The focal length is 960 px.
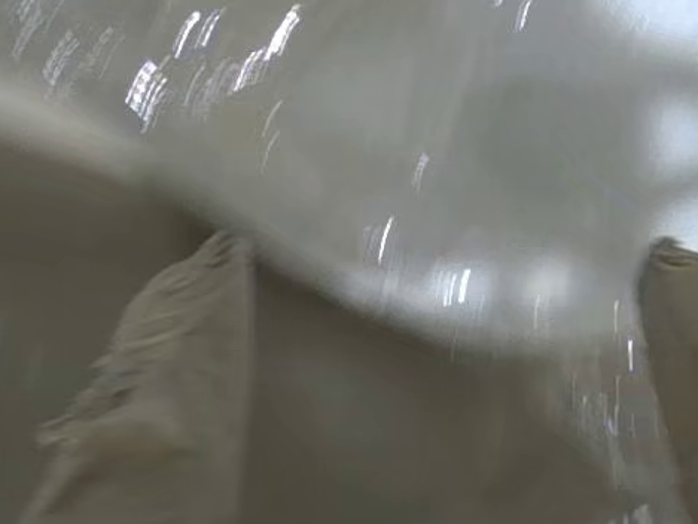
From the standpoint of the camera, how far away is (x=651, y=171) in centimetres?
22.9

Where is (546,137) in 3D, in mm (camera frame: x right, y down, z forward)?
(47, -29, 227)

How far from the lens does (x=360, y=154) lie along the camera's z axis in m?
0.226

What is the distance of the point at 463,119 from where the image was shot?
22.4 cm

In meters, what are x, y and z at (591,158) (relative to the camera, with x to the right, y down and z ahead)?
(0.058, -0.024, 0.229)

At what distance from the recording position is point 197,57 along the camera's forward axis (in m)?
0.214

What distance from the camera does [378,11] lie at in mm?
210

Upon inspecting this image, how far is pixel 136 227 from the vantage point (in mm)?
222

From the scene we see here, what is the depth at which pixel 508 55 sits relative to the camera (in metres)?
0.216

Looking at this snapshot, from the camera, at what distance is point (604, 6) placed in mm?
206

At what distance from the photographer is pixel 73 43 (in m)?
0.215
